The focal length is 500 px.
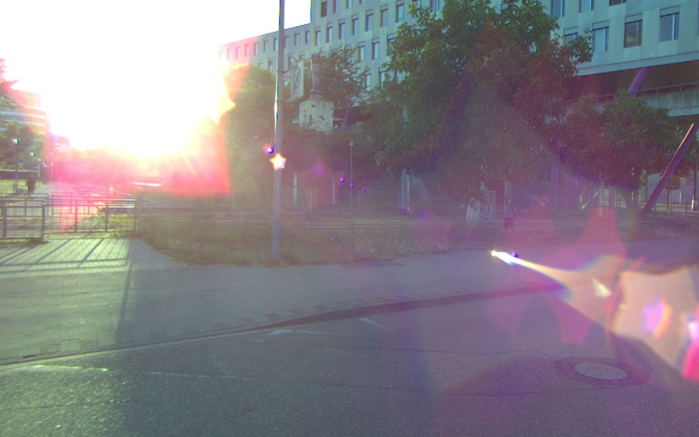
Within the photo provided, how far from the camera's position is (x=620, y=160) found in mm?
19014

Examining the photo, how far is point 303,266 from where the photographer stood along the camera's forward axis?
8.77 m

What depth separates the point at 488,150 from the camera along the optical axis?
1477cm

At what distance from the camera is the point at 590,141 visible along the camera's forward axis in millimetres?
19295

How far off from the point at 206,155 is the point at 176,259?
2726 cm

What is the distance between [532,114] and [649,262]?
637 centimetres

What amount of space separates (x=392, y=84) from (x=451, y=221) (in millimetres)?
4433

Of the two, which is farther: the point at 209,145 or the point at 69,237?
the point at 209,145

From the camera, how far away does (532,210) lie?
33016 mm

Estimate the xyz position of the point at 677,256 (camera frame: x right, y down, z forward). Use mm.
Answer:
(7819, 889, 11298)

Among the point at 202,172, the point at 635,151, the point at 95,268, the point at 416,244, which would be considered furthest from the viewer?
the point at 202,172

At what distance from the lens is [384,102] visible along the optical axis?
3071cm

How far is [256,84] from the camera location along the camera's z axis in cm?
5433

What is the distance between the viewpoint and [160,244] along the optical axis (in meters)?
11.0

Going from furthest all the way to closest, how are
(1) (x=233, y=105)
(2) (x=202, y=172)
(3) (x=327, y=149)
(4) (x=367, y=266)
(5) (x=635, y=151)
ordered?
(1) (x=233, y=105), (2) (x=202, y=172), (3) (x=327, y=149), (5) (x=635, y=151), (4) (x=367, y=266)

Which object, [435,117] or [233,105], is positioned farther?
[233,105]

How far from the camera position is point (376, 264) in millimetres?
9019

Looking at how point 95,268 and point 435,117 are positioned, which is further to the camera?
point 435,117

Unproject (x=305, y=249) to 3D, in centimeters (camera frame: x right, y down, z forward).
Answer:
(-90, 60, 1036)

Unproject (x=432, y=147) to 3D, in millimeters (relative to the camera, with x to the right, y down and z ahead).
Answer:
(2448, -2006, 14408)

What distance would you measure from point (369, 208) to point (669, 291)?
21.2 metres

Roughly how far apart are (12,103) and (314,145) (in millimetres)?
16040

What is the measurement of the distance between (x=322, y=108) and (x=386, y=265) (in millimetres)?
38774
